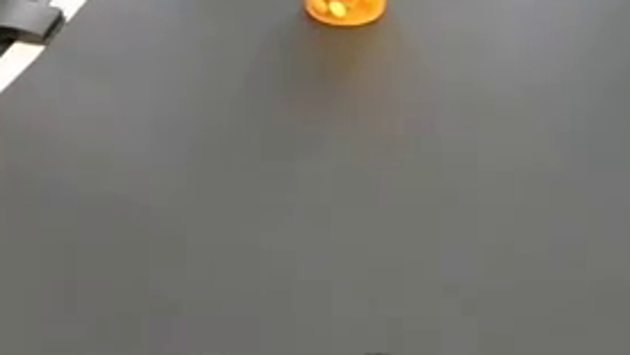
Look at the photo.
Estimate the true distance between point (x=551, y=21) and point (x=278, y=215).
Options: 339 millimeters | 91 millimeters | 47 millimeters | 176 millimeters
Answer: 176 millimeters
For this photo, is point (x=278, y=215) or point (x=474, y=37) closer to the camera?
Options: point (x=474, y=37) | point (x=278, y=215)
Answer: point (x=278, y=215)
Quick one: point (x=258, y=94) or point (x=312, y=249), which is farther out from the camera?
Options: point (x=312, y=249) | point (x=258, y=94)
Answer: point (x=258, y=94)
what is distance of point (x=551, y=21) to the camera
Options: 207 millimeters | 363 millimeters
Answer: 363 millimeters
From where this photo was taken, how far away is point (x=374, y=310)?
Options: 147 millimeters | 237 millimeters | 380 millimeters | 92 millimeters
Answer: 237 millimeters
